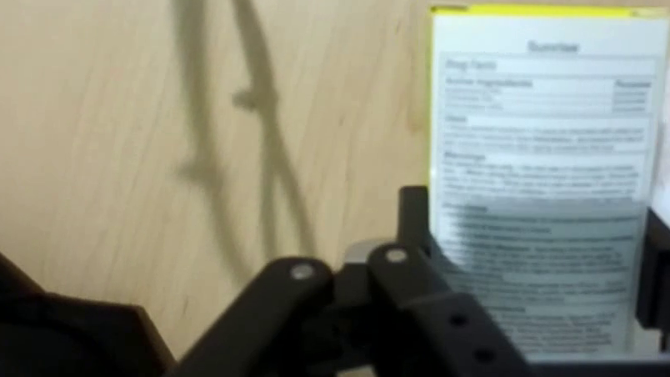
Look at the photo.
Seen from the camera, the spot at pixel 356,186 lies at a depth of 0.23 meters.
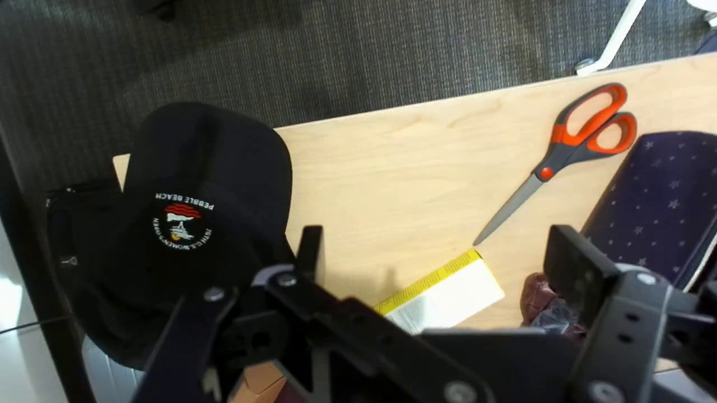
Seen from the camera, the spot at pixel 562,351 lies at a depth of 0.09 meters.
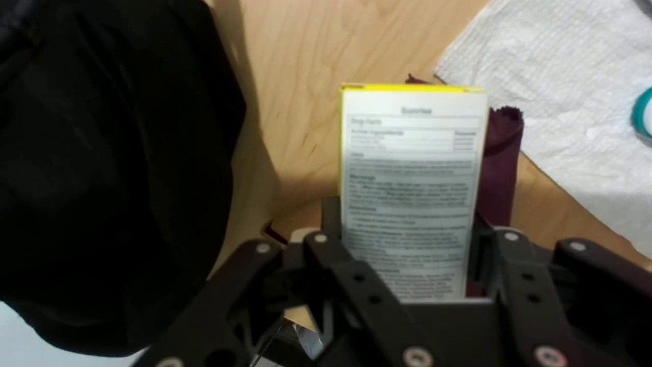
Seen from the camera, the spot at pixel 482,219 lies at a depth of 0.14 meters.
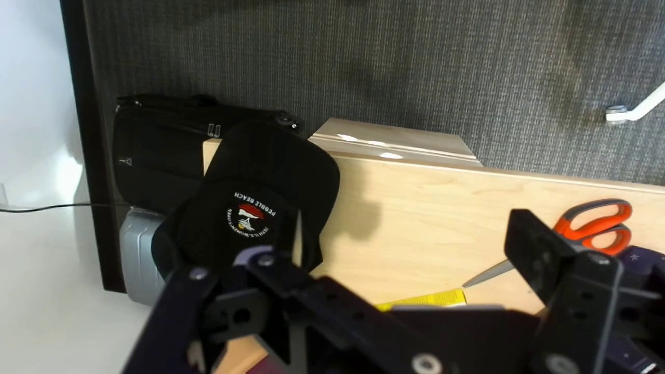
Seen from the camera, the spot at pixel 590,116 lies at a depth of 1.12 meters.
